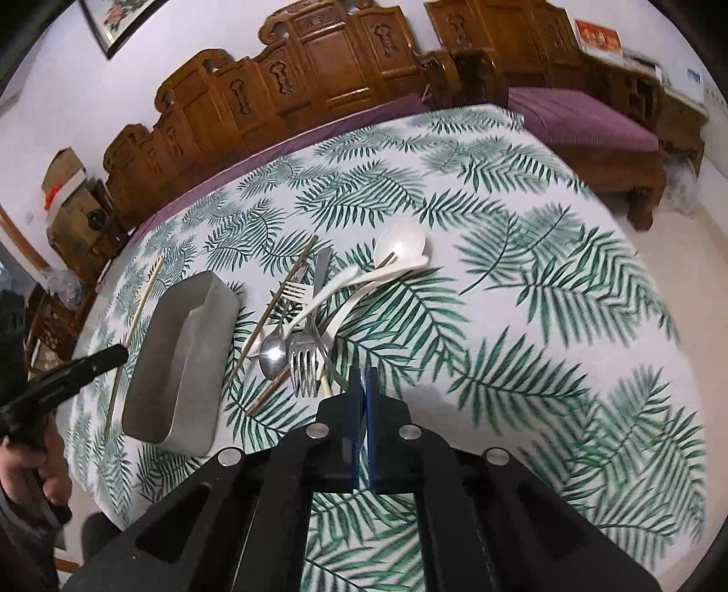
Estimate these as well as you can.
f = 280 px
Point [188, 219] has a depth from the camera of 610 mm.
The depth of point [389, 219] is 321 mm.
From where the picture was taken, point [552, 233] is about 235 mm away.
